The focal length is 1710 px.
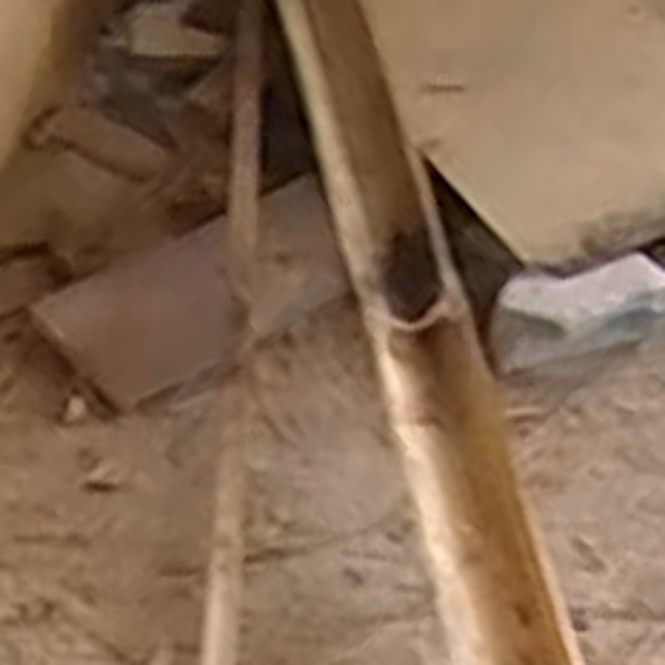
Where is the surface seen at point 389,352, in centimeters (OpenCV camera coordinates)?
(3.8, 1.3, 112.4)

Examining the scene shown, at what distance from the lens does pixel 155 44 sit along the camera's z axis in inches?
62.28

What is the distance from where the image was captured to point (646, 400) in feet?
4.04

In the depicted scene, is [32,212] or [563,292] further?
[32,212]

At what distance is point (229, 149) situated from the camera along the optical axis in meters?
1.40

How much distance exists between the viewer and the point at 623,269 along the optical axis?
1245mm

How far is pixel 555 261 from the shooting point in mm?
1264

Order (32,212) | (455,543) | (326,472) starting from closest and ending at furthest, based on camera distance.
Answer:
1. (455,543)
2. (326,472)
3. (32,212)

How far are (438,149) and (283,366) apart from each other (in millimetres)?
222

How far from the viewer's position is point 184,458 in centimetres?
118.0

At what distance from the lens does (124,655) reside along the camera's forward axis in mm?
1046

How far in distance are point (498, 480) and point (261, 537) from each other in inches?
7.51

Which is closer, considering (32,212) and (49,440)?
(49,440)

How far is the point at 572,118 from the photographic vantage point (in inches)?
55.90

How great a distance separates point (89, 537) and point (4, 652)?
108 millimetres

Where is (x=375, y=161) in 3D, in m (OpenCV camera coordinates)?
(0.031, -0.124, 1.245)

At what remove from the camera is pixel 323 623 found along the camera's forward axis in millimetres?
1062

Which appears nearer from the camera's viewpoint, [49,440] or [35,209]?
[49,440]

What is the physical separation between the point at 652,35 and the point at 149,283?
464 mm

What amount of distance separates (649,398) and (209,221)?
1.297 feet

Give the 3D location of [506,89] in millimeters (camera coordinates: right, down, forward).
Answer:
(148, -206, 1452)

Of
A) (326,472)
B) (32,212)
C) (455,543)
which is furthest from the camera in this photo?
(32,212)

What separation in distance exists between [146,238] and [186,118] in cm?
12.1
